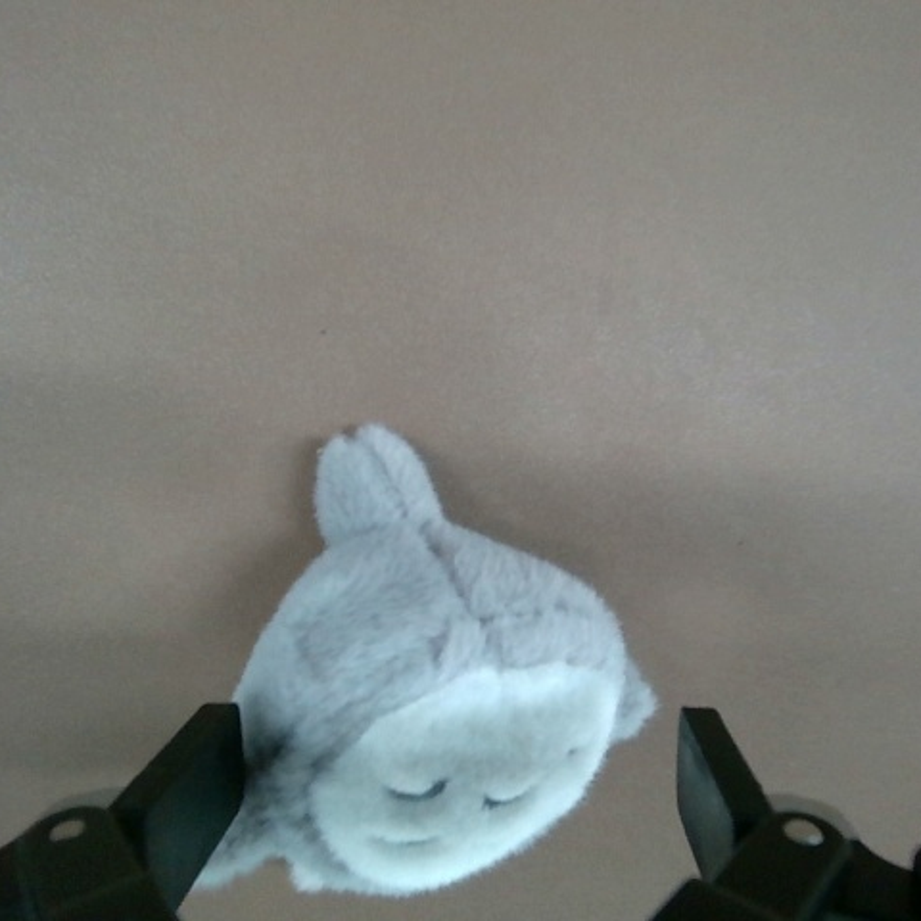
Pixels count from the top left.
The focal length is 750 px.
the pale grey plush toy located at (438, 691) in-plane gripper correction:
left: 0.003 m / up: 0.022 m
